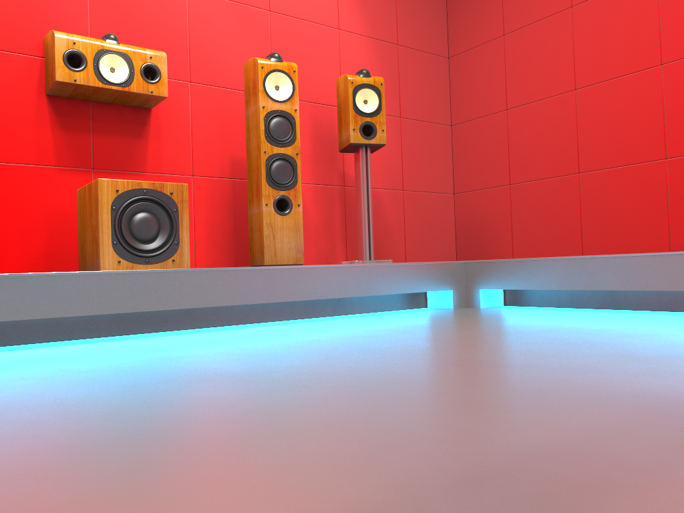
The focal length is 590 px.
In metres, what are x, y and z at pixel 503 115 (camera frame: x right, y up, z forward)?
(1.08, 0.94, 3.95)

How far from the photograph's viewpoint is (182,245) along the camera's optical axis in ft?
8.04

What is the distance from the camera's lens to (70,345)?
2032 millimetres

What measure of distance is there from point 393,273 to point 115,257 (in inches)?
50.4

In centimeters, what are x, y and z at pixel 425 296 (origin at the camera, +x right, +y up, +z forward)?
(46, -22, 329)

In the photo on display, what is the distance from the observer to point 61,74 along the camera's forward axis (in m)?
2.56

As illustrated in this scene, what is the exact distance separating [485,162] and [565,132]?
63cm

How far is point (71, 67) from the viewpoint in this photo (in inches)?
102

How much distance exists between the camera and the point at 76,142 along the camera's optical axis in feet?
9.18

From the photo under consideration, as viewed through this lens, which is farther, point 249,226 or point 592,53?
point 592,53

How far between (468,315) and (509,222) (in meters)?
1.44

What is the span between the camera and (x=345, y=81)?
3175mm

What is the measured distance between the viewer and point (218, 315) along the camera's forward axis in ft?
8.39

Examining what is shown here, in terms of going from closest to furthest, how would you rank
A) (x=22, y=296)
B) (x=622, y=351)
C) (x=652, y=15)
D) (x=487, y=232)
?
(x=622, y=351), (x=22, y=296), (x=652, y=15), (x=487, y=232)

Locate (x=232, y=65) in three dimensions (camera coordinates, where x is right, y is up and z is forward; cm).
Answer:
(-61, 106, 330)

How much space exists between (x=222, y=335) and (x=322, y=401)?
48.5 inches

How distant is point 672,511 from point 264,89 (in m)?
2.59

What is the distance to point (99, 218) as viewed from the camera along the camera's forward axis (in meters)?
2.26

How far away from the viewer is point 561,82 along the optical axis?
3.61 meters

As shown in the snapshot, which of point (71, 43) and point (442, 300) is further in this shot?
point (442, 300)

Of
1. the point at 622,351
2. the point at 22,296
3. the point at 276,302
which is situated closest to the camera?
the point at 622,351

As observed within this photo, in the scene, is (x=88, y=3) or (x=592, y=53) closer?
(x=88, y=3)

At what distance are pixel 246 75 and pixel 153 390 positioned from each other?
7.04 ft
